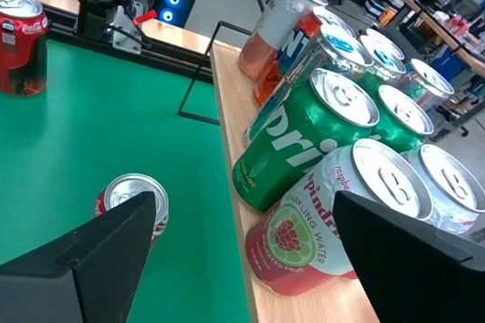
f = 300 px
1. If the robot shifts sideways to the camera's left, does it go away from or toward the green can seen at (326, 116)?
away from
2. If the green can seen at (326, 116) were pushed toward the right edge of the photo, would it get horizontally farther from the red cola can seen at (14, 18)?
yes
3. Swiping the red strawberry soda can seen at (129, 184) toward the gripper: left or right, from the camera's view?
right
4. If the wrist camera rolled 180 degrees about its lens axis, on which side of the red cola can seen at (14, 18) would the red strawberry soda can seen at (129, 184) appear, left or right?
left
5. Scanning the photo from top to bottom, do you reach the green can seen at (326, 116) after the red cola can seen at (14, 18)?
yes
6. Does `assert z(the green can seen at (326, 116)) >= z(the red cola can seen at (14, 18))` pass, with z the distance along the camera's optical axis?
no
